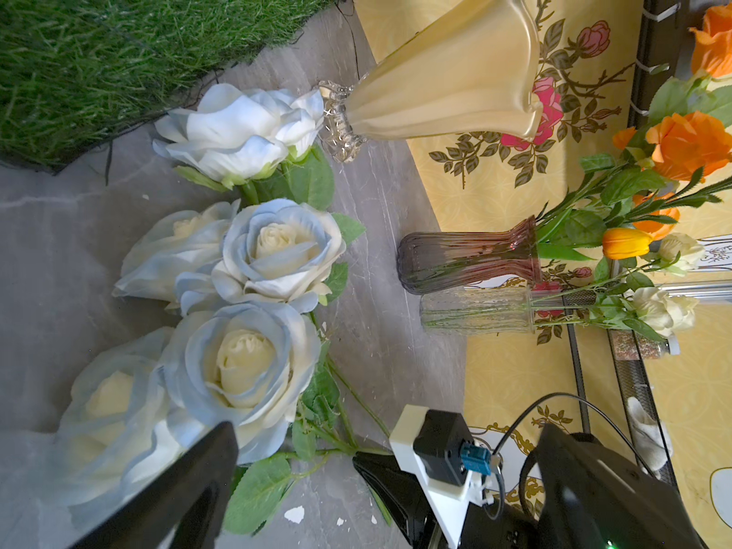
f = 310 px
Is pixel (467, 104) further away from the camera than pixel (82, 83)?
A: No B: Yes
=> B
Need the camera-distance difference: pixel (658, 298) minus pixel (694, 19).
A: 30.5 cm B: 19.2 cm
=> B
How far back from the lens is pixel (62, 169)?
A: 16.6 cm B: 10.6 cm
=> A
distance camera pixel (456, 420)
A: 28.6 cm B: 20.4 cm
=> B
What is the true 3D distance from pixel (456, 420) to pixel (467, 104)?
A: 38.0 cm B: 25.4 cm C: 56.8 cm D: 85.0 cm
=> B
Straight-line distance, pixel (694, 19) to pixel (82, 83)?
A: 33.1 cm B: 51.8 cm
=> B
